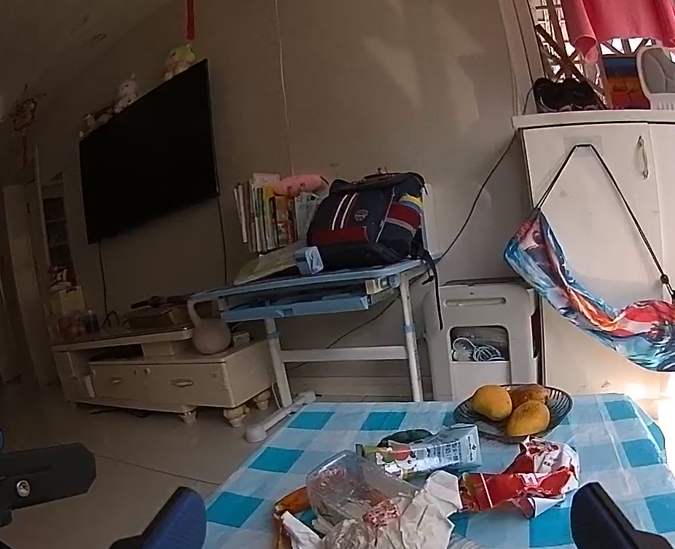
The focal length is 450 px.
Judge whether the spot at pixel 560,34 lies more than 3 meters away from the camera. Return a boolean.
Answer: false
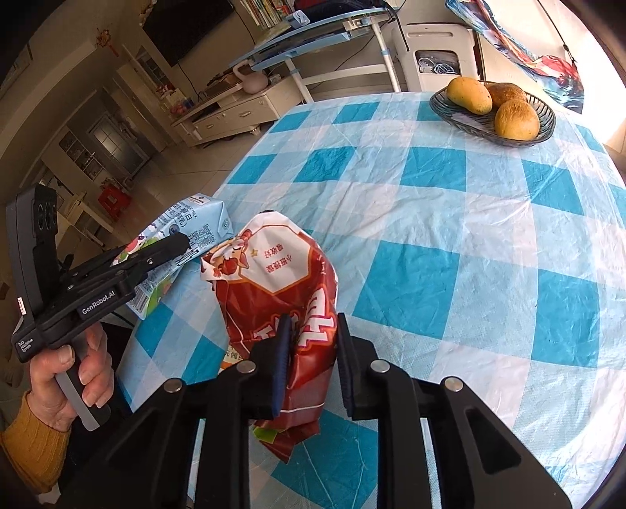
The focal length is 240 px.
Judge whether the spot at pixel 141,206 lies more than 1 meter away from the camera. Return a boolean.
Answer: true
